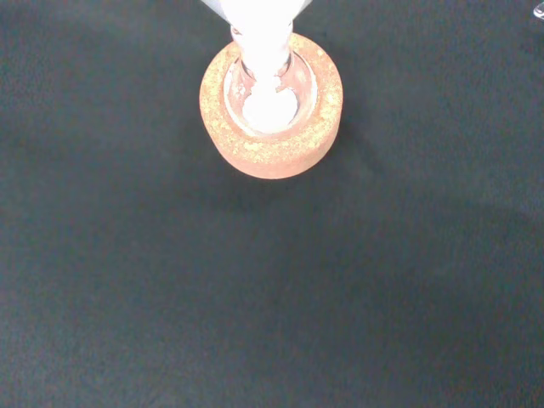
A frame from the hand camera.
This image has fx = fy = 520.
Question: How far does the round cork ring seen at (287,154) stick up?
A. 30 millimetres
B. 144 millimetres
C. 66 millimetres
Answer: A. 30 millimetres

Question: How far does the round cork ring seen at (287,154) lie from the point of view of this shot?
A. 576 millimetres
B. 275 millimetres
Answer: B. 275 millimetres

